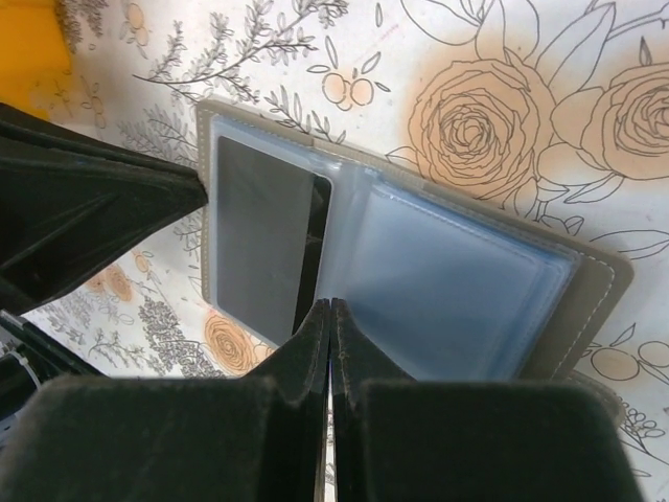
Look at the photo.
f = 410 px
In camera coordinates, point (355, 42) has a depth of 0.13 m.
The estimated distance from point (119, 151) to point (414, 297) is 0.13 m.
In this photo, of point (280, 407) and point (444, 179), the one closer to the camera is point (280, 407).
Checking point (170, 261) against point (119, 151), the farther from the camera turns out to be point (170, 261).
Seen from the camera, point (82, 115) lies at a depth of 0.23 m.
